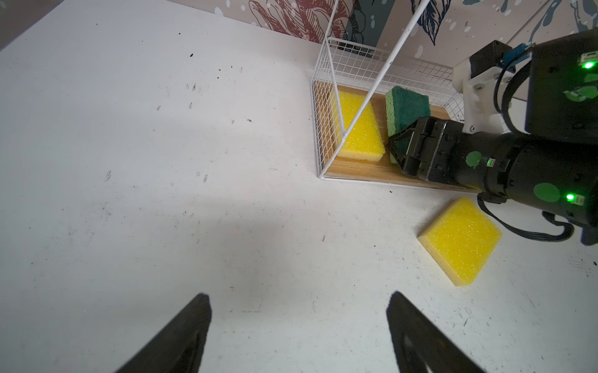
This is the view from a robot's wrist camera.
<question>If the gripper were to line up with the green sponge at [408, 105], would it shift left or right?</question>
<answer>right</answer>
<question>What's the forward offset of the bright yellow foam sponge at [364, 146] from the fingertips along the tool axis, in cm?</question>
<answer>22.6 centimetres</answer>
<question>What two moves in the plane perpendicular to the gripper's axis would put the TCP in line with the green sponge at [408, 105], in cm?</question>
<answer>17.3 centimetres to the right, 4.1 centimetres up</answer>
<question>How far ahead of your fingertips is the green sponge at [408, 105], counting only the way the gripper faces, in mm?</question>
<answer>273 millimetres</answer>
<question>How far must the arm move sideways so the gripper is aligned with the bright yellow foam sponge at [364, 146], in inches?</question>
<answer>3.9 inches to the right</answer>
